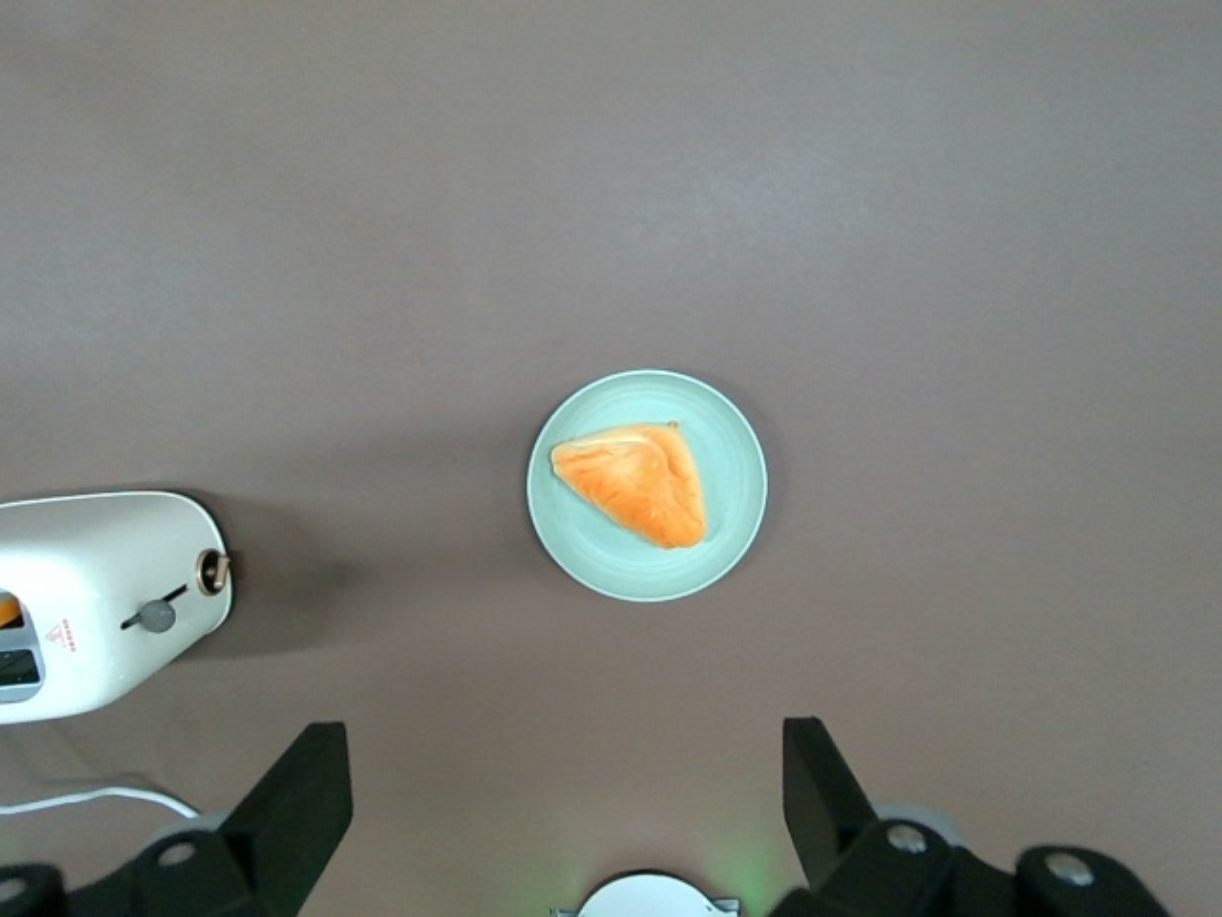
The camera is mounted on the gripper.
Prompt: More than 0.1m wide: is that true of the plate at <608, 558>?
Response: yes

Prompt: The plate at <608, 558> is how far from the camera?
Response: 0.642m

